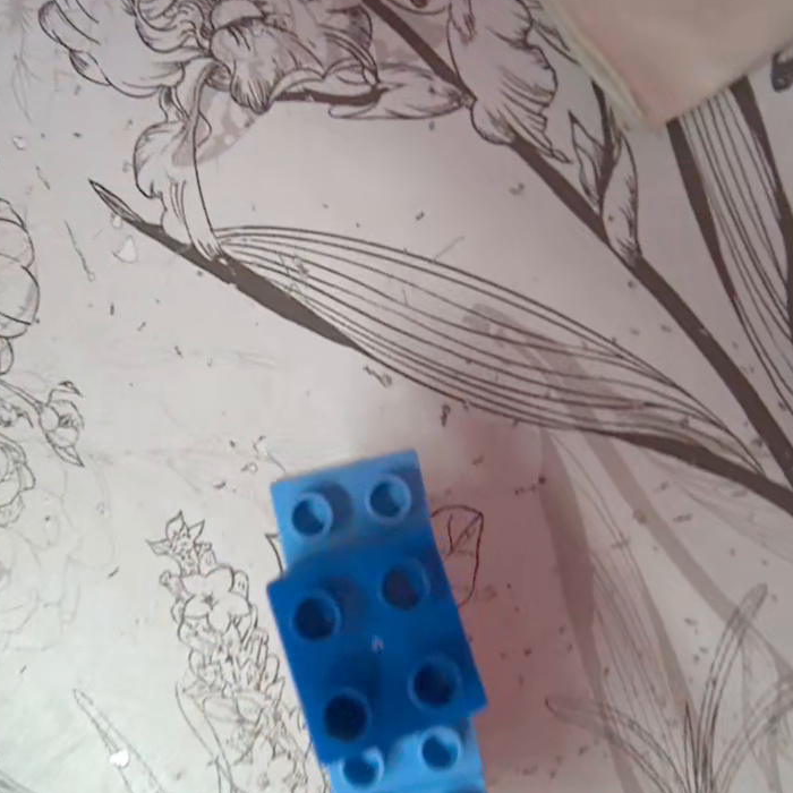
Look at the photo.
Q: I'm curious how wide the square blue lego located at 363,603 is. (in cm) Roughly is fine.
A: 3
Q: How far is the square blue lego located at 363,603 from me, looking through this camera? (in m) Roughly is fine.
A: 0.13
